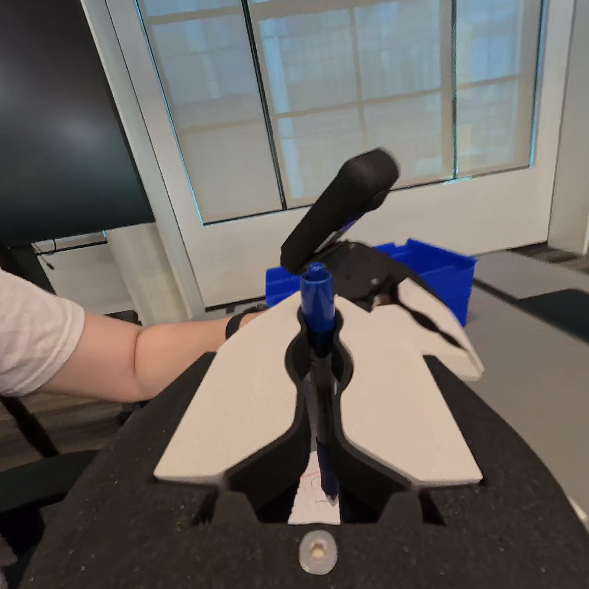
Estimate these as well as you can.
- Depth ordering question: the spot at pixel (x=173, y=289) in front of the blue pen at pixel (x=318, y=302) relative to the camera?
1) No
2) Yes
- 1
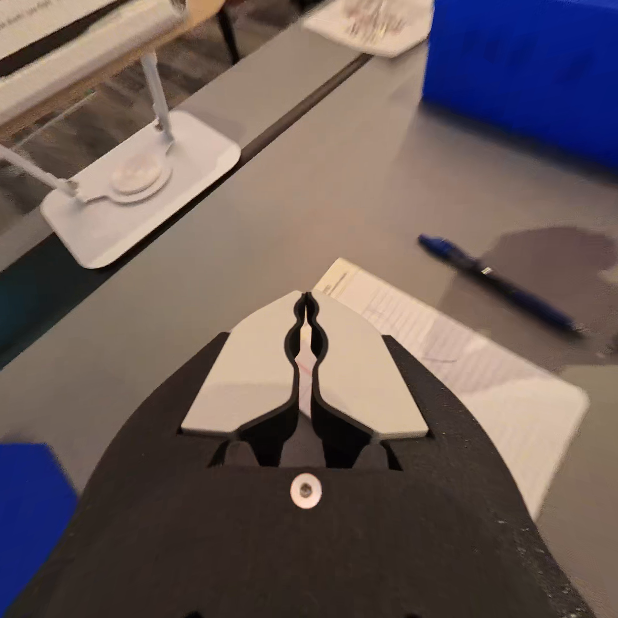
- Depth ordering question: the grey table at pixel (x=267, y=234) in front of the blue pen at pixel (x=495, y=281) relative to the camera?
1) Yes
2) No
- 2
